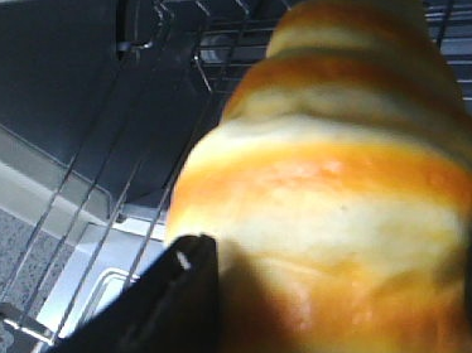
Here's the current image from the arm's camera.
Using the gripper's own axes, the move from the fingertips to the bread seen at x=341, y=177 is 0.1 cm left, 2.3 cm up and 0.5 cm back.
